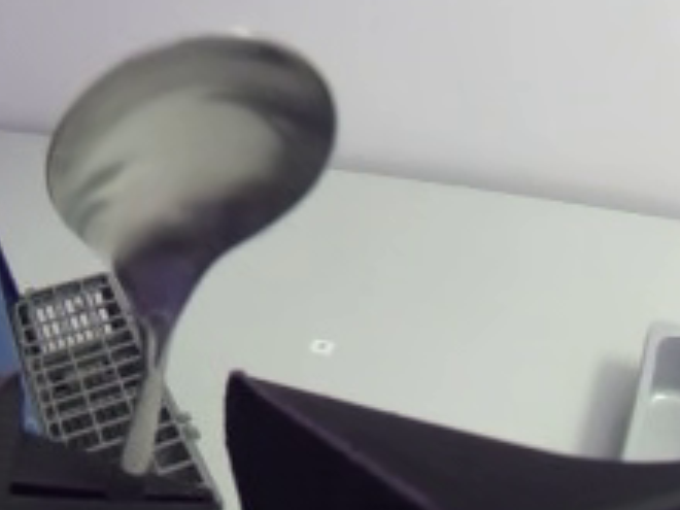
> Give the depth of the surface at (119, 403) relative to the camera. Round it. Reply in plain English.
The distance between the camera and the surface at (119, 403) comes out to 15 inches.
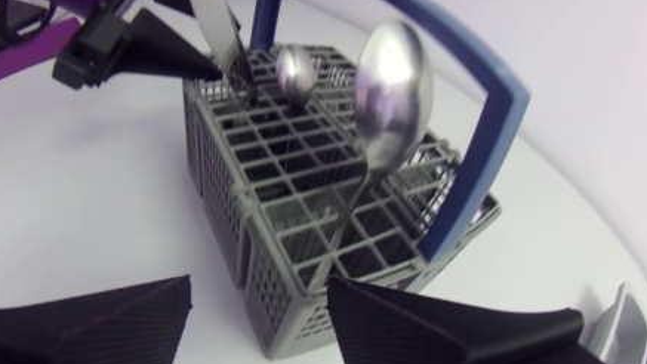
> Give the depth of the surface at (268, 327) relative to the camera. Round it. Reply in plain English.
The distance between the camera and the surface at (268, 327) comes out to 7 inches.
